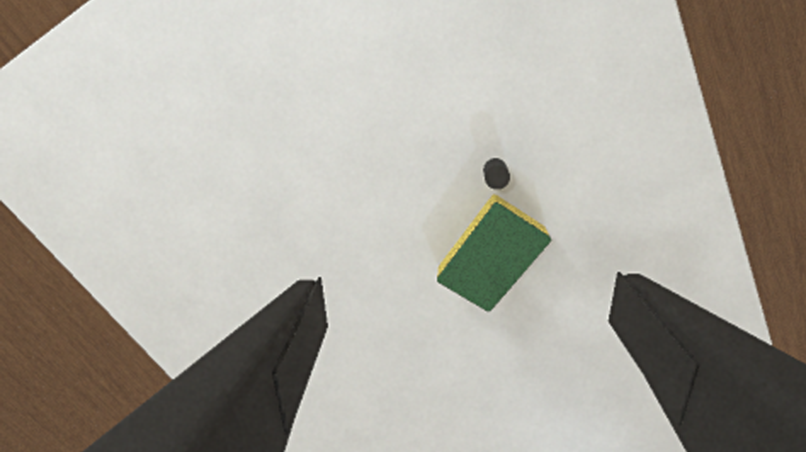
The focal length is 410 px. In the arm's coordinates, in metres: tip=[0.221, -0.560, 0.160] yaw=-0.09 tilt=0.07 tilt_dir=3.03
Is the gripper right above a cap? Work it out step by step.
Cap: pixel (495, 174)
Spot straight below the gripper: (462, 135)
Gap right in the picture ≈ 0.025 m
Gap up in the picture ≈ -0.026 m
Picture right, in the arm's axes = (cos(yaw), sin(yaw)) = (cos(-0.09), sin(-0.09)) = (0.996, -0.090)
Picture up, in the arm's axes = (-sin(yaw), cos(yaw)) = (0.090, 0.996)
Move = gap right * picture right + gap up * picture up = 0.025 * (0.996, -0.090) + (-0.026) * (0.090, 0.996) = (0.023, -0.028) m
Target = tip + move = (0.221, -0.560) + (0.023, -0.028) = (0.244, -0.588) m
Length of the move = sqrt(0.023^2 + (-0.028)^2) = 0.036 m
Lined up (within 0.02 m)? 0.036 >= 0.02, so no
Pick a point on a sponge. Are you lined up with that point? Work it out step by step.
Sponge: pixel (492, 254)
Spot straight below the gripper: (462, 135)
Gap right in the picture ≈ 0.024 m
Gap up in the picture ≈ -0.093 m
Picture right, in the arm's axes = (cos(yaw), sin(yaw)) = (cos(-0.09), sin(-0.09)) = (0.996, -0.090)
Picture up, in the arm's axes = (-sin(yaw), cos(yaw)) = (0.090, 0.996)
Move = gap right * picture right + gap up * picture up = 0.024 * (0.996, -0.090) + (-0.093) * (0.090, 0.996) = (0.016, -0.095) m
Target = tip + move = (0.221, -0.560) + (0.016, -0.095) = (0.237, -0.655) m
Length of the move = sqrt(0.016^2 + (-0.095)^2) = 0.096 m
Lined up (within 0.02 m)? 0.096 >= 0.02, so no
